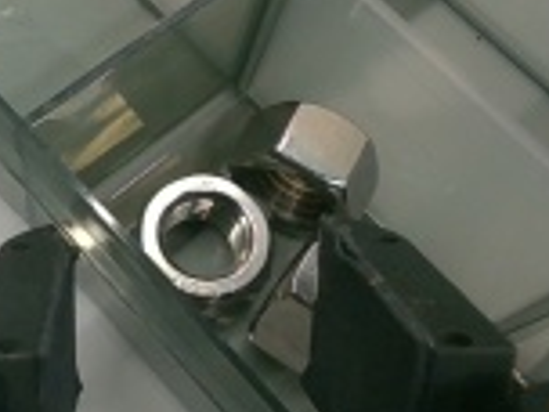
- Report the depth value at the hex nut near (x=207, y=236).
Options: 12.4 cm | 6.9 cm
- 12.4 cm
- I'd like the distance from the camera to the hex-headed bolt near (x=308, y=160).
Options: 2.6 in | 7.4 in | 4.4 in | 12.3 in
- 4.4 in
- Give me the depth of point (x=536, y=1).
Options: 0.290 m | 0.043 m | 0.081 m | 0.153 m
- 0.153 m
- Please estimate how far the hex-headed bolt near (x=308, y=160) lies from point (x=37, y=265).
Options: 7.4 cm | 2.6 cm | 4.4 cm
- 4.4 cm
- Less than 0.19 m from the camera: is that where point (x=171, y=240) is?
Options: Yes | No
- Yes
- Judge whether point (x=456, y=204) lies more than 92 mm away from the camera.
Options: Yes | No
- Yes
